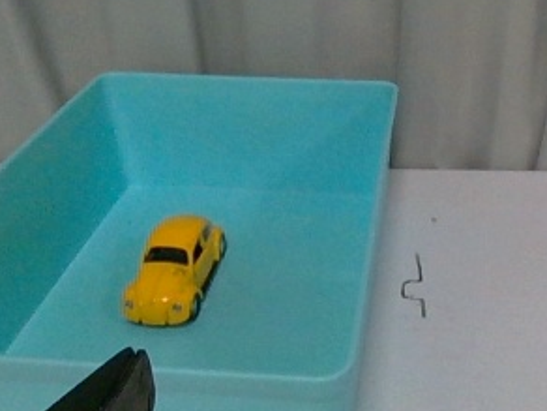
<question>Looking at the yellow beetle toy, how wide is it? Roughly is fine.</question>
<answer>about 4cm</answer>
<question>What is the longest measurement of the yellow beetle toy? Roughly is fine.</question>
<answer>about 8cm</answer>
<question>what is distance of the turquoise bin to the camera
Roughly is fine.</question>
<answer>about 31cm</answer>
